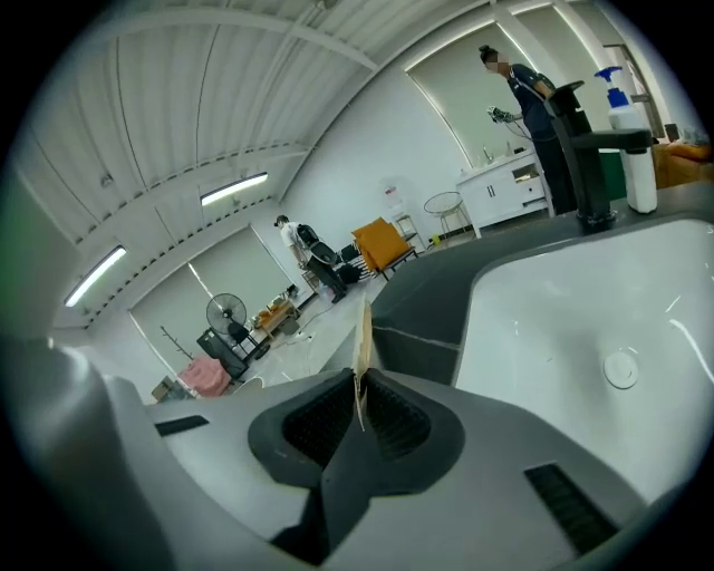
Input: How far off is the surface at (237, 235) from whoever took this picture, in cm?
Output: 363.2
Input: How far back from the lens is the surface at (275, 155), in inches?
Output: 91.6
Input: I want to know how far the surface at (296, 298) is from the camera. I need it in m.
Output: 4.403
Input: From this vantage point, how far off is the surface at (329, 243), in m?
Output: 4.207
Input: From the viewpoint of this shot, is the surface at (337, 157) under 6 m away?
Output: Yes
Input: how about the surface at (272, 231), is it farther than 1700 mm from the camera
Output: Yes
